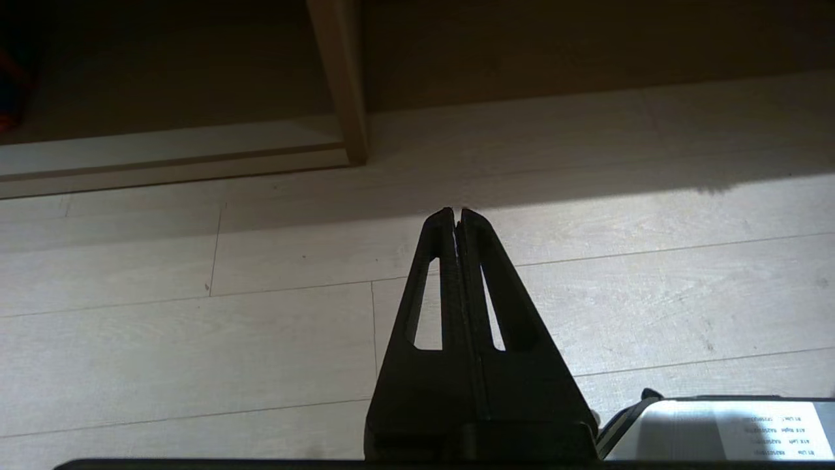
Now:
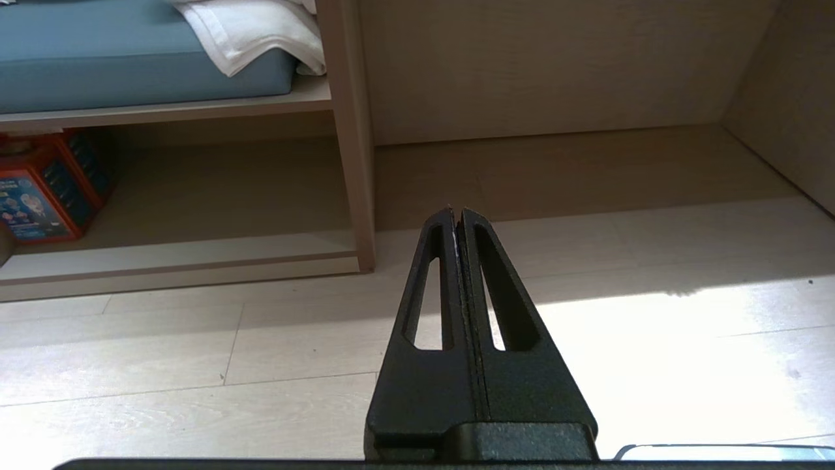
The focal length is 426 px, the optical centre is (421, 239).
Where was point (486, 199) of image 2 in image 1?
[497, 70]
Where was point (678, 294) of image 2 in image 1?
[711, 191]
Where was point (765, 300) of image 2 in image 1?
[808, 198]
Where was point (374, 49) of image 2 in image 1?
out of view
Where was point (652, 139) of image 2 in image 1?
out of view
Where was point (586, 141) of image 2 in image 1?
out of view
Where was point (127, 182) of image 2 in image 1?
[60, 52]
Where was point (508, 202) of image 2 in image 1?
[524, 75]
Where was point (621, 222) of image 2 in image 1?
[656, 101]
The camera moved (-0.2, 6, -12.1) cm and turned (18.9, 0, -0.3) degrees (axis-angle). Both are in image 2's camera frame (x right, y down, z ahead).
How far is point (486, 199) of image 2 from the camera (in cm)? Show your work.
Match in image 1: (497, 70)
Lens distortion: small
Corrected for the turn = (497, 70) rotated by (-18.9, 0, 0.3) degrees = (492, 219)
Disparity in y = 219 - 199 = 20 px
Pixels from centre = 219 - 239 = -20 px
Depth = (focal length * move down - pixels from centre * move ahead) / disparity = (426 * 6 - (-20) * (-12.1)) / 20 = (2556 - 242) / 20 = 2314 / 20 = 115.7 cm
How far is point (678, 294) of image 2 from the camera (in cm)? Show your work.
Match in image 1: (711, 191)
Lens distortion: small
Corrected for the turn = (711, 191) rotated by (-18.9, 0, 0.3) degrees = (716, 335)
Disparity in y = 335 - 294 = 41 px
Pixels from centre = 335 - 239 = 96 px
Depth = (focal length * move down - pixels from centre * move ahead) / disparity = (426 * 6 - 96 * (-12.1)) / 41 = (2556 - (-1161.6)) / 41 = 3717.6 / 41 = 90.7 cm
